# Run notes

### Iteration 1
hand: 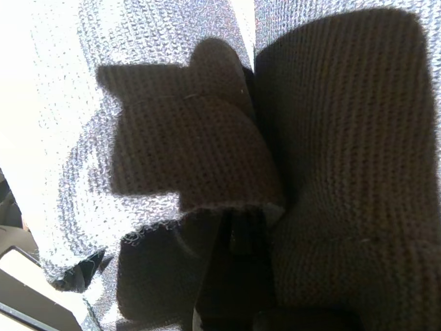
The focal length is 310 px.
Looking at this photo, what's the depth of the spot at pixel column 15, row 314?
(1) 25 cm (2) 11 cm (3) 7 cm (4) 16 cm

(1)


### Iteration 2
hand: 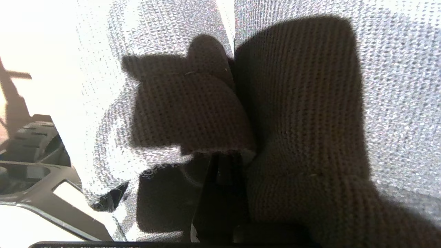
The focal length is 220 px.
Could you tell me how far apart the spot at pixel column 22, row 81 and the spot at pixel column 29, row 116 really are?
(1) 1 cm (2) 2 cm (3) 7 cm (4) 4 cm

(3)

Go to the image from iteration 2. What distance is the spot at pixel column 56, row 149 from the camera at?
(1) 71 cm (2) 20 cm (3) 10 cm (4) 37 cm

(4)

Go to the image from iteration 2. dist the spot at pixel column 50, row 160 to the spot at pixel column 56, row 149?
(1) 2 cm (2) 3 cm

(2)

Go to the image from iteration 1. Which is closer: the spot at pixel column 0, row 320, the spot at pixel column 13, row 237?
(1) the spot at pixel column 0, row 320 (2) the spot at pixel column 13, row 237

(1)

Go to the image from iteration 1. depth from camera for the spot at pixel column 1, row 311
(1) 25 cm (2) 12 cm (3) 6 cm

(1)

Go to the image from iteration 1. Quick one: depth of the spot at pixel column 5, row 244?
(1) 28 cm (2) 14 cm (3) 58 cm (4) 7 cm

(1)

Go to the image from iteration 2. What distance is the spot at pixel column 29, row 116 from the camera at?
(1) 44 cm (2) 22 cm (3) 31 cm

(1)

